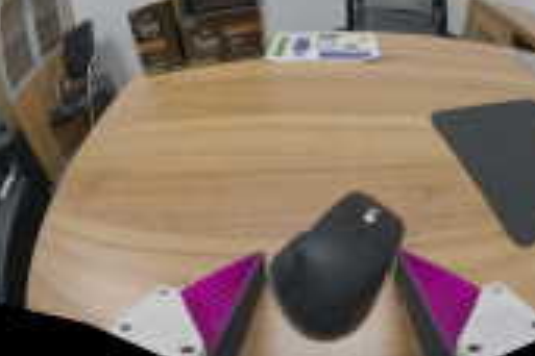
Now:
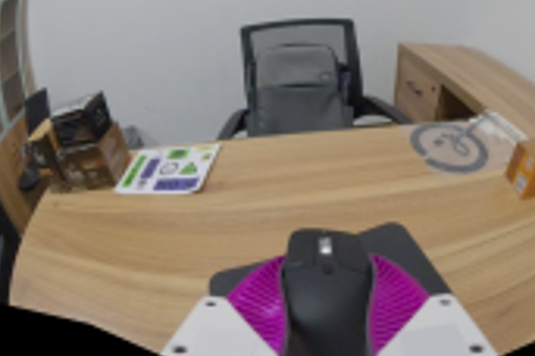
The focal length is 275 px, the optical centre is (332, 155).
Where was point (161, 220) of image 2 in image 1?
[346, 77]
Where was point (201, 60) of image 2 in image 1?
out of view
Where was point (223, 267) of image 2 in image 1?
[438, 108]
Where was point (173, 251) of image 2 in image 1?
[377, 98]
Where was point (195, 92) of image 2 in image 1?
hidden
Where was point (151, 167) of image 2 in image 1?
[303, 44]
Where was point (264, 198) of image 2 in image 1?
[439, 70]
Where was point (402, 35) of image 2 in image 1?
out of view
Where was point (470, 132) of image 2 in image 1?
out of view
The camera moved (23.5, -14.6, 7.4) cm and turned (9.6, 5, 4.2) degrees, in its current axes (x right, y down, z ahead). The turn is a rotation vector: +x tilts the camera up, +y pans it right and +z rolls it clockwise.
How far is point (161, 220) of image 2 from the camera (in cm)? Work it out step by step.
Same point in image 1: (346, 77)
Lens distortion: too large to triangulate
Estimated depth ≈ 34.3 cm
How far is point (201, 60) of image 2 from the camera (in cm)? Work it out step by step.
Same point in image 1: out of view, so can't triangulate
Estimated depth ≈ 142.3 cm
